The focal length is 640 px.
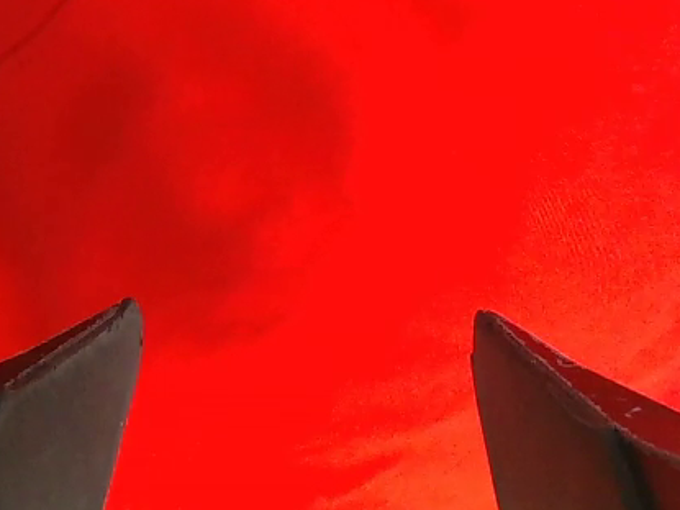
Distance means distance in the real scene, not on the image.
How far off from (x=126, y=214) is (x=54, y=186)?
0.064ft

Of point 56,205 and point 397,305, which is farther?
point 397,305

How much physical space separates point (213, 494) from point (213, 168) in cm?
14.7

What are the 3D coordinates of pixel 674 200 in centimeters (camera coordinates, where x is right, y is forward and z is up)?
(14.3, 27.5, 2.3)

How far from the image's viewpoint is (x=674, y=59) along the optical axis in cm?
22.4

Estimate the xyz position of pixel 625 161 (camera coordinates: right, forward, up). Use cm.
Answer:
(10.9, 24.6, 3.6)

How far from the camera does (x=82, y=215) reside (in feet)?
0.531

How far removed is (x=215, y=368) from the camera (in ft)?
0.702

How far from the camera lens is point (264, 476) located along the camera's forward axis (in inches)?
10.26

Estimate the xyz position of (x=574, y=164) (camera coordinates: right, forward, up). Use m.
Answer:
(0.085, 0.234, 0.033)

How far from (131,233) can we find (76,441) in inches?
2.80

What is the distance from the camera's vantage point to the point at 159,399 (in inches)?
8.34

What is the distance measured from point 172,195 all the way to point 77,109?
0.034 metres

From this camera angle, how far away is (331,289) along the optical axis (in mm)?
217

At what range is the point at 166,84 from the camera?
152 mm

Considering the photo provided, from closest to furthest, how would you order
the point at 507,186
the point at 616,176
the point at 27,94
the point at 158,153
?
1. the point at 27,94
2. the point at 158,153
3. the point at 507,186
4. the point at 616,176

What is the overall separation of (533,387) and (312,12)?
0.342 ft

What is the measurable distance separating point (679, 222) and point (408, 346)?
0.137 m

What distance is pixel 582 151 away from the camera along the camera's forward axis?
0.761 feet

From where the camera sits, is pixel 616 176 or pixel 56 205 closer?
pixel 56 205

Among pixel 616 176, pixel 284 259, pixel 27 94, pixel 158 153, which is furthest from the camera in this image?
pixel 616 176

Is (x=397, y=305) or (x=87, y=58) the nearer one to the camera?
(x=87, y=58)

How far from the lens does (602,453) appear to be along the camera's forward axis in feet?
0.257
